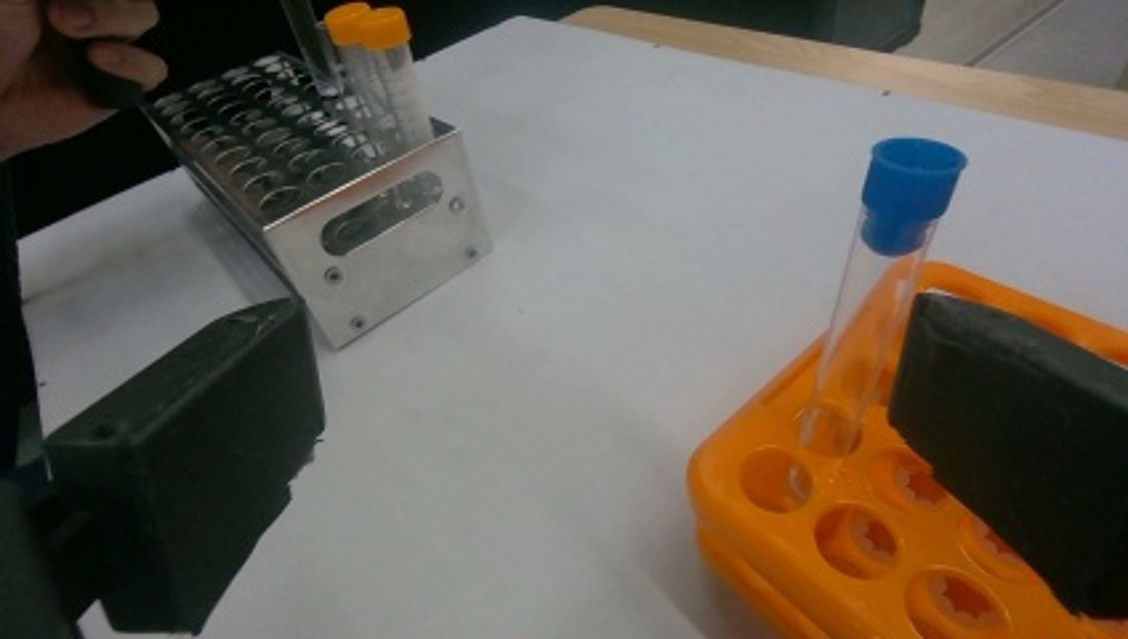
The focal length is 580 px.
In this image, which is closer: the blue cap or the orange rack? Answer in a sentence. Between the blue cap and the orange rack, the one more in the foreground is the blue cap.
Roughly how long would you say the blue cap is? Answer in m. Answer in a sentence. Judging from the image, the blue cap is about 0.023 m long.
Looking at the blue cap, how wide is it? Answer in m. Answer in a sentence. The true width of the blue cap is 0.016 m.
